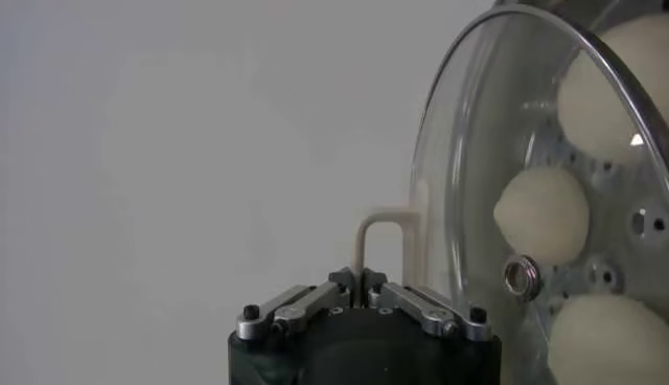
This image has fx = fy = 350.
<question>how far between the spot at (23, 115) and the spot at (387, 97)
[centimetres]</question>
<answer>Roughly 52.9 centimetres.</answer>
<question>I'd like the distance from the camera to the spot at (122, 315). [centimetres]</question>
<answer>The spot at (122, 315) sits about 51.2 centimetres away.</answer>
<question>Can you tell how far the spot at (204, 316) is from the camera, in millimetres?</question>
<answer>Depth: 515 millimetres.</answer>
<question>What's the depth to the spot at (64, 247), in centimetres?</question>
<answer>50.4 centimetres from the camera.</answer>
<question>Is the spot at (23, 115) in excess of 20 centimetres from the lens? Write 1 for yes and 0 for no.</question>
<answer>1</answer>
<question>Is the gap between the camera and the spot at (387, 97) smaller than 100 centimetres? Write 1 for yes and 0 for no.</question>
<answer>1</answer>
